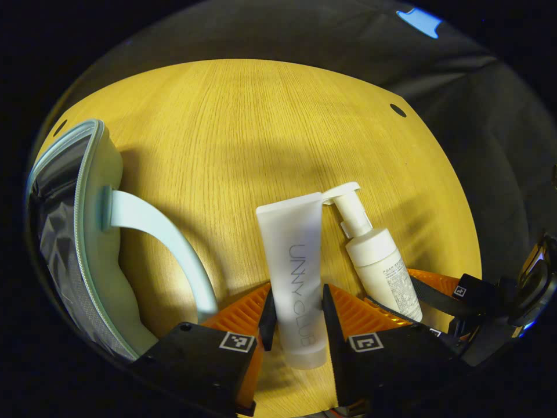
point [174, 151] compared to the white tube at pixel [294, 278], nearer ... The white tube at pixel [294, 278]
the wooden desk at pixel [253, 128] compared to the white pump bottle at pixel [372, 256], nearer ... The white pump bottle
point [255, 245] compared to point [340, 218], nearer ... Point [255, 245]
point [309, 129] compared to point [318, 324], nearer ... Point [318, 324]
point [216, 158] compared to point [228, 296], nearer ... Point [228, 296]
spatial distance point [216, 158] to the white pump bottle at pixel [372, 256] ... 18.9 cm
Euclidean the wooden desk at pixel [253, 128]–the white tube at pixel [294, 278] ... 19.9 cm
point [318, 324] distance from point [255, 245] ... 9.3 cm
